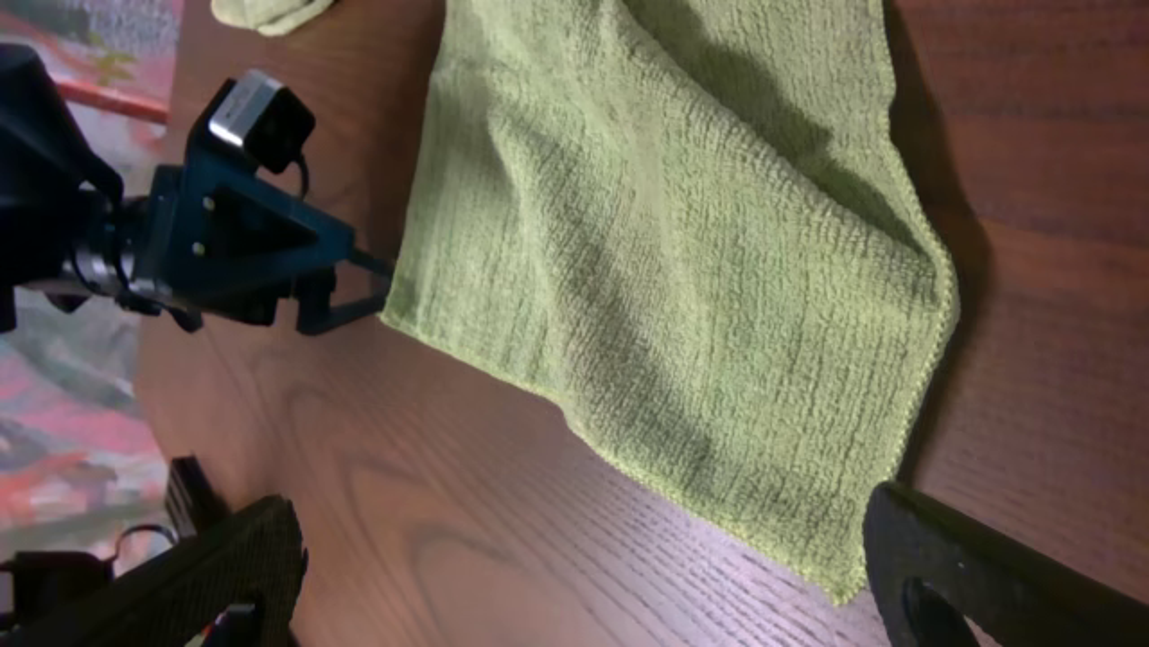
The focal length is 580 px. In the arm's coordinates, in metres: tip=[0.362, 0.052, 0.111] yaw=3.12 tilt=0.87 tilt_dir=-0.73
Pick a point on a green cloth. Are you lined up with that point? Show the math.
Green cloth: at (675, 259)
Spot straight below the gripper: (827, 458)
Error right in the picture ≈ -0.053 m
Error up in the picture ≈ 0.070 m
Picture right, in the arm's axes = (cos(yaw), sin(yaw)) = (cos(3.12), sin(3.12)) = (-1.000, 0.022)
Picture up, in the arm's axes = (-sin(yaw), cos(yaw)) = (-0.022, -1.000)
Move = error right × picture right + error up × picture up = -0.053 × (-1.000, 0.022) + 0.070 × (-0.022, -1.000) = (0.051, -0.071) m
New position = tip + move = (0.362, 0.052) + (0.051, -0.071) = (0.413, -0.019) m
Length of the move = √(0.051² + (-0.071)²) = 0.087 m
Lined up (within 0.02 m)? 0.087 ≥ 0.02, so no
